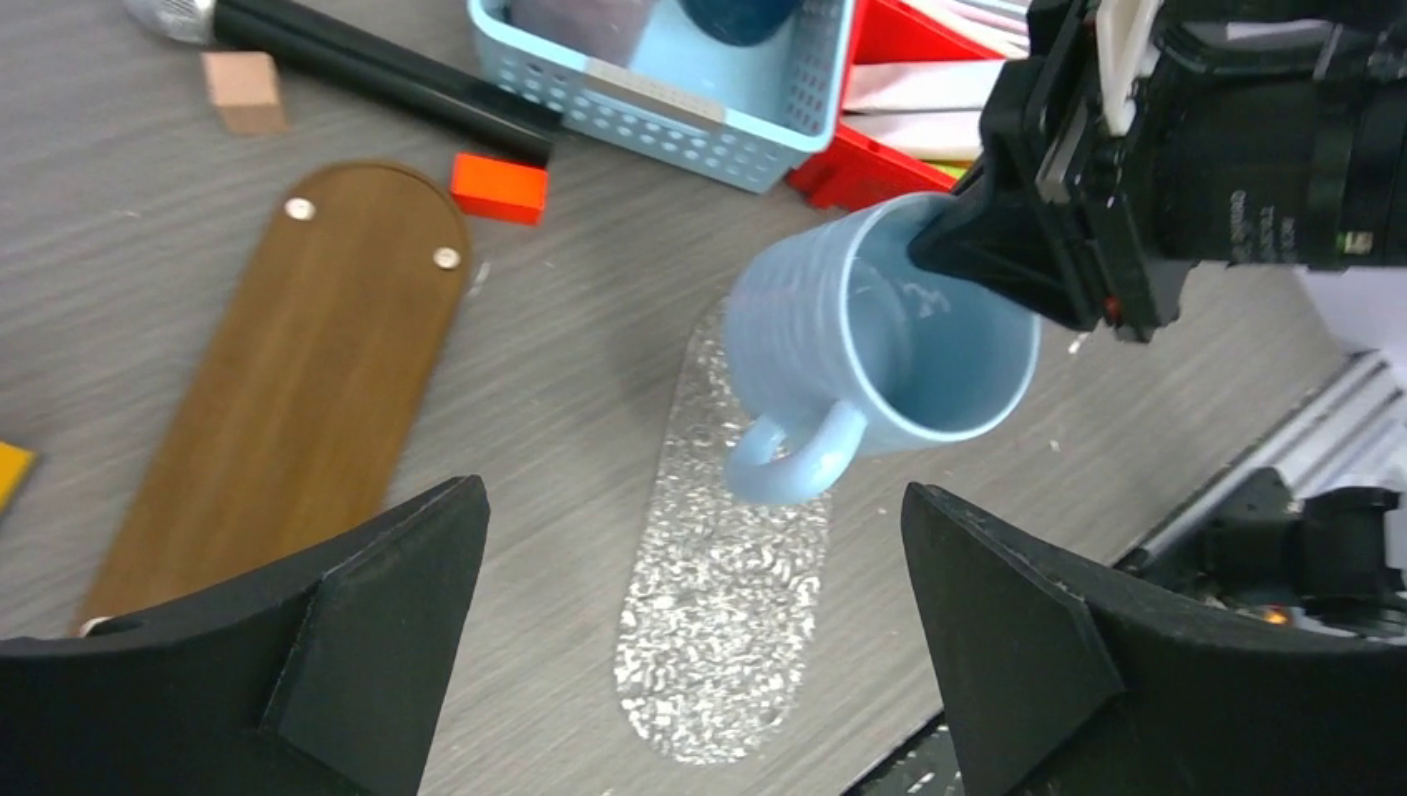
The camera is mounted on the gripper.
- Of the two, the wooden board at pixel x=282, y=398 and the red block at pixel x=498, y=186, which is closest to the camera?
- The wooden board.
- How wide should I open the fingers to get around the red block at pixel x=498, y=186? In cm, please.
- 3.5 cm.
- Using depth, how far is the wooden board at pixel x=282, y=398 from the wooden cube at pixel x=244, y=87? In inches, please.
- 6.6 in.
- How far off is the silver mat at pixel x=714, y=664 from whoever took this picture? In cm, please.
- 42.0 cm.
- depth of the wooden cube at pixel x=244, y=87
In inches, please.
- 14.6 in.
